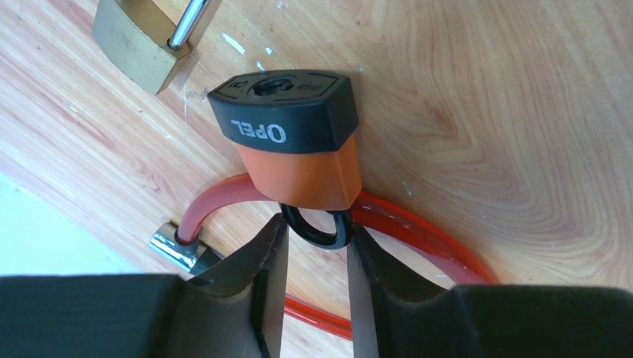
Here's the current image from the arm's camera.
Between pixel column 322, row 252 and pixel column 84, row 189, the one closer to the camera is pixel column 322, row 252.
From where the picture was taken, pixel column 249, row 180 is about 156 mm away.
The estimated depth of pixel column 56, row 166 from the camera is 302 mm.
